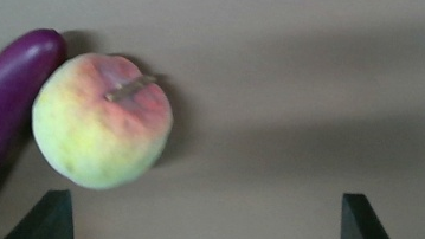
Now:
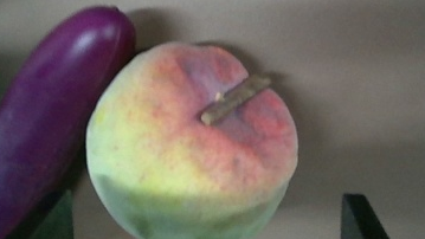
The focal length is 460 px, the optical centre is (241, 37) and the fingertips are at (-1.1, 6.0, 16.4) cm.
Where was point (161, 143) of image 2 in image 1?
[81, 111]
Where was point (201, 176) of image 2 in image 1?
[105, 131]
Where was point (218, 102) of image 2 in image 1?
[118, 89]
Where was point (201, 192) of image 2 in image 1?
[105, 140]
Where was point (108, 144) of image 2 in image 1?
[48, 114]
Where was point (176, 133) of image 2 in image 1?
[91, 105]
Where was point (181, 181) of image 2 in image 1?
[93, 134]
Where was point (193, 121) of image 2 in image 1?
[102, 98]
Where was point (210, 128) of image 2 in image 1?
[112, 103]
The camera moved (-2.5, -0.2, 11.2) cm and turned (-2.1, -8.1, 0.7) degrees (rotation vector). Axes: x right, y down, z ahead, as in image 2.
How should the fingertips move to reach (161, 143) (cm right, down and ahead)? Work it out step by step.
In image 1: (81, 111)
Lens distortion: small
Without the rotation = (81, 111) rotated by (2.1, 8.1, -0.7) degrees = (152, 93)
Disparity in y = 93 - 143 = -50 px
Pixels from centre = 93 - 37 = 56 px
Depth = (focal length · move down - pixels from centre · move ahead) / disparity = (460 · (-0.2) - 56 · 11.2) / (-50) = (-92 - 627.2) / (-50) = -719.2 / (-50) = 14.4 cm
Right of the camera = (x - centre x) · depth / focal length = (161 - 241) · 14.4 / 460 = -2.5 cm
Down from the camera = (y - centre y) · depth / focal length = (143 - 37) · 14.4 / 460 = 3.3 cm
From the fingertips = (right, down, depth) - fingertips = (-2.5, 3.3, 14.4) - (-1.1, 6.0, 16.4) = (-1.4, -2.7, -2.0) cm
Is that point where the fingertips would close? no
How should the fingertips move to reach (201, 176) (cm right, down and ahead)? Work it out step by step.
In image 1: (105, 131)
Lens distortion: small
Without the rotation = (105, 131) rotated by (2.1, 8.1, -0.7) degrees = (175, 112)
Disparity in y = 112 - 176 = -64 px
Pixels from centre = 112 - 37 = 75 px
Depth = (focal length · move down - pixels from centre · move ahead) / disparity = (460 · (-0.2) - 75 · 11.2) / (-64) = (-92 - 840) / (-64) = -932 / (-64) = 14.6 cm
Right of the camera = (x - centre x) · depth / focal length = (201 - 241) · 14.6 / 460 = -1.3 cm
Down from the camera = (y - centre y) · depth / focal length = (176 - 37) · 14.6 / 460 = 4.4 cm
From the fingertips = (right, down, depth) - fingertips = (-1.3, 4.4, 14.6) - (-1.1, 6.0, 16.4) = (-0.2, -1.6, -1.8) cm
Is that point where the fingertips would close? maybe
